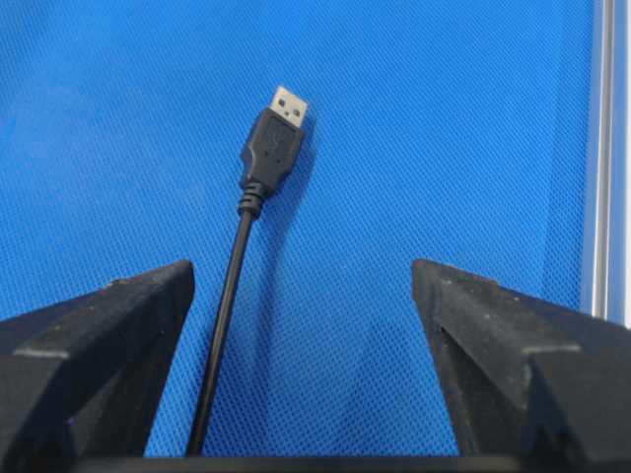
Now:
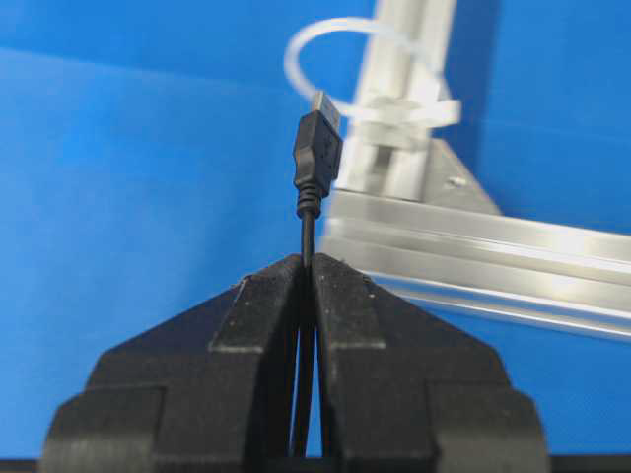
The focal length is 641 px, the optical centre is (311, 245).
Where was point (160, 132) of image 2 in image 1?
out of view
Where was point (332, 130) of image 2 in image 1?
moved
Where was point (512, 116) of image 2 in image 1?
out of view
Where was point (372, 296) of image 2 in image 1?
on the gripper
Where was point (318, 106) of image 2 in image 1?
moved
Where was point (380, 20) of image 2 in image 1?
out of view
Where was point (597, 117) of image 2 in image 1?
out of view
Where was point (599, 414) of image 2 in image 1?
out of view
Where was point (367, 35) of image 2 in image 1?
out of view
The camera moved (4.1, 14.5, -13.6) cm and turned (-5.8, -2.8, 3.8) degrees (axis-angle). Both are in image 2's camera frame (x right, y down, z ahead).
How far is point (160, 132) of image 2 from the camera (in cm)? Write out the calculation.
In image 1: out of view, so can't triangulate
Depth ≈ 27.6 cm
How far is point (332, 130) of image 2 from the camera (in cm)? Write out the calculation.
In image 1: it moved, so can't triangulate
Depth ≈ 17.7 cm
